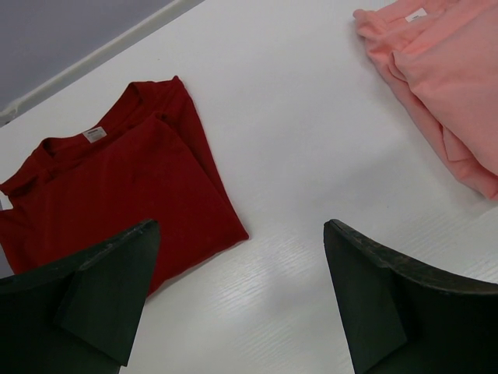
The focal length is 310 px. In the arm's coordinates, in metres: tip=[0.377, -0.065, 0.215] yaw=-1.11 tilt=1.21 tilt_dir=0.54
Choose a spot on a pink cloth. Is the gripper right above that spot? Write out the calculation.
Pink cloth: at (436, 58)
Going straight down, the gripper lands at: (285, 260)
Offset right in the picture: about 0.175 m
Offset up in the picture: about 0.199 m
Picture right, in the arm's axes = (cos(yaw), sin(yaw)) = (cos(-1.11), sin(-1.11)) = (0.445, -0.896)
Picture up, in the arm's axes = (-sin(yaw), cos(yaw)) = (0.896, 0.445)
Move = offset right * picture right + offset up * picture up = 0.175 * (0.445, -0.896) + 0.199 * (0.896, 0.445) = (0.256, -0.068) m
Goal = tip + move = (0.377, -0.065) + (0.256, -0.068) = (0.633, -0.133) m
Length of the move = sqrt(0.256^2 + (-0.068)^2) = 0.265 m
Lined up (within 0.02 m)? 0.265 >= 0.02, so no
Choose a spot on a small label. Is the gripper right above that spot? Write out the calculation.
Small label: at (96, 134)
Going straight down, the gripper lands at: (285, 260)
Offset right in the picture: about -0.244 m
Offset up in the picture: about 0.169 m
Picture right, in the arm's axes = (cos(yaw), sin(yaw)) = (cos(-1.11), sin(-1.11)) = (0.445, -0.896)
Picture up, in the arm's axes = (-sin(yaw), cos(yaw)) = (0.896, 0.445)
Move = offset right * picture right + offset up * picture up = -0.244 * (0.445, -0.896) + 0.169 * (0.896, 0.445) = (0.043, 0.294) m
Goal = tip + move = (0.377, -0.065) + (0.043, 0.294) = (0.420, 0.229) m
Length of the move = sqrt(0.043^2 + 0.294^2) = 0.297 m
Lined up (within 0.02 m)? 0.297 >= 0.02, so no
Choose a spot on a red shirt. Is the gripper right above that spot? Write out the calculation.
Red shirt: at (78, 191)
Going straight down, the gripper lands at: (285, 260)
Offset right in the picture: about -0.252 m
Offset up in the picture: about 0.088 m
Picture right, in the arm's axes = (cos(yaw), sin(yaw)) = (cos(-1.11), sin(-1.11)) = (0.445, -0.896)
Picture up, in the arm's axes = (-sin(yaw), cos(yaw)) = (0.896, 0.445)
Move = offset right * picture right + offset up * picture up = -0.252 * (0.445, -0.896) + 0.088 * (0.896, 0.445) = (-0.033, 0.265) m
Goal = tip + move = (0.377, -0.065) + (-0.033, 0.265) = (0.344, 0.200) m
Length of the move = sqrt((-0.033)^2 + 0.265^2) = 0.267 m
Lined up (within 0.02 m)? 0.267 >= 0.02, so no
